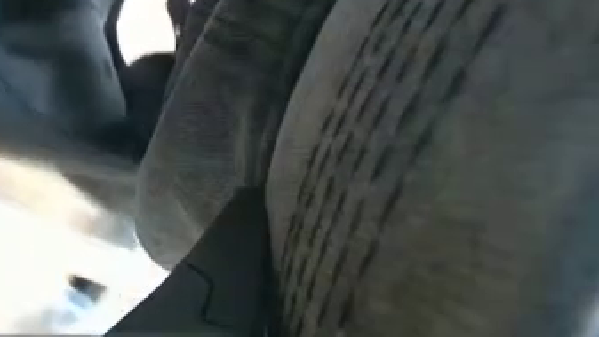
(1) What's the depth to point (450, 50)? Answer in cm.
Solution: 6.8 cm
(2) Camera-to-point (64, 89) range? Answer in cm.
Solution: 24.5 cm
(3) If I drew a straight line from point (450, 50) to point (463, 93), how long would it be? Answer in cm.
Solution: 0.6 cm
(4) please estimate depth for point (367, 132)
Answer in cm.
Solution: 7.5 cm
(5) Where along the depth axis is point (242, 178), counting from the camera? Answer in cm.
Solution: 11.9 cm
